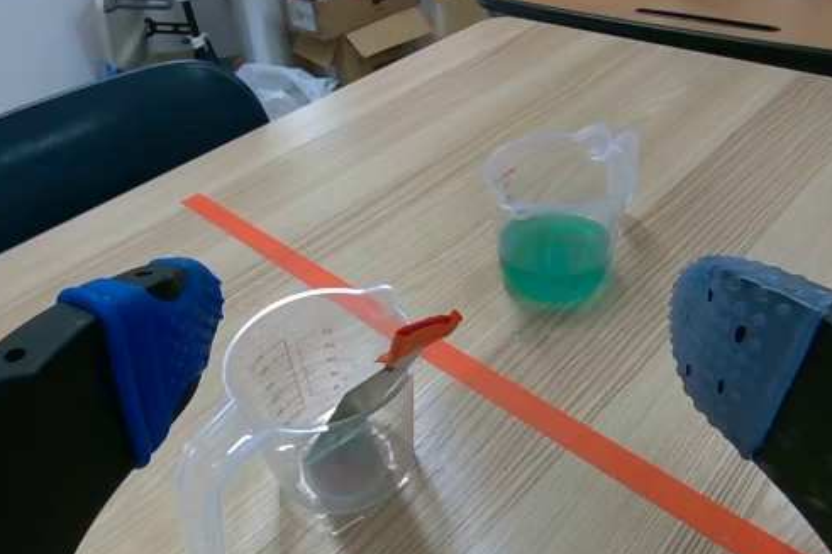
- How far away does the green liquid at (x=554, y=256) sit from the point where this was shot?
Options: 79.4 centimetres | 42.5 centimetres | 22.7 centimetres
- 42.5 centimetres
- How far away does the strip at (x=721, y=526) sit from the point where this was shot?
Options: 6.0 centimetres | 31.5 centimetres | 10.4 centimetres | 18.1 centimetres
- 31.5 centimetres
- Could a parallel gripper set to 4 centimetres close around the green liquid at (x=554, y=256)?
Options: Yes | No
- No
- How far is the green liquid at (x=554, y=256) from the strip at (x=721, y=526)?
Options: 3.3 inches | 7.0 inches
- 7.0 inches
